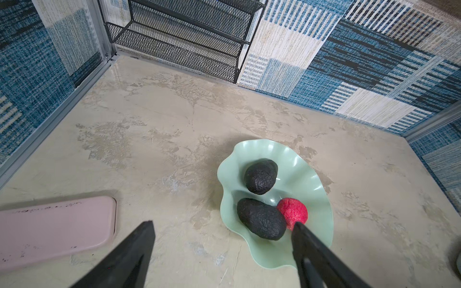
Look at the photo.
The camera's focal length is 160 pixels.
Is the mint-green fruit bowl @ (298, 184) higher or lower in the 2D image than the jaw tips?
higher
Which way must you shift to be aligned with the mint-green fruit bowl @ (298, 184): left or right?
right
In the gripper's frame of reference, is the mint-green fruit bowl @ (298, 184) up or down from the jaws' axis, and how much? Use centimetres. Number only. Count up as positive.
-15.8
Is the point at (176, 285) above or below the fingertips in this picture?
below
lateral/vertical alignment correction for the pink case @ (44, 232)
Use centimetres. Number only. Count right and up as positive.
[-23.6, -11.3]
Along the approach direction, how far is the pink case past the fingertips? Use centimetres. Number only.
8.2
